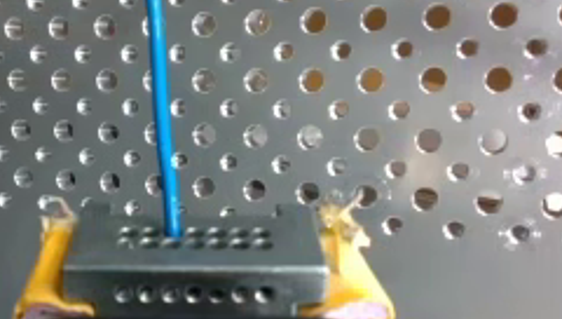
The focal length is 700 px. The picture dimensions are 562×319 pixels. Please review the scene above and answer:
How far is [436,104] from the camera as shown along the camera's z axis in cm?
24.7

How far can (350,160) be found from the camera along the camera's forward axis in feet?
0.840

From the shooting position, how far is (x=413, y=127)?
0.820 ft

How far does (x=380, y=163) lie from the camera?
25.4 centimetres

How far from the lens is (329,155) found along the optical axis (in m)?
0.258

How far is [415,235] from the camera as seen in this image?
0.254m

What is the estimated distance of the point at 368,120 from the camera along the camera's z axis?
253 mm

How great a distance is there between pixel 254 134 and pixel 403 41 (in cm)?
6.1

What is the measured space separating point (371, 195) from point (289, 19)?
0.069 metres

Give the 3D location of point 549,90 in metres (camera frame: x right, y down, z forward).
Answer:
(0.084, -0.021, 0.240)

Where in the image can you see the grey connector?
[190,270]

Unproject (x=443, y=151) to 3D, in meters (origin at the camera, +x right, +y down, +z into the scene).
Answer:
(0.055, -0.002, 0.249)

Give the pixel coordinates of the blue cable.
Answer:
(160, 78)

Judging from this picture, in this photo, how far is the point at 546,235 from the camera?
24.4 cm

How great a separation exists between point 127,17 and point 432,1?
110 mm

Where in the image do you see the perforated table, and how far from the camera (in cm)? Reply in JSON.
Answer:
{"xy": [471, 55], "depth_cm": 24.5}

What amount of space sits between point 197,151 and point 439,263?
96 millimetres
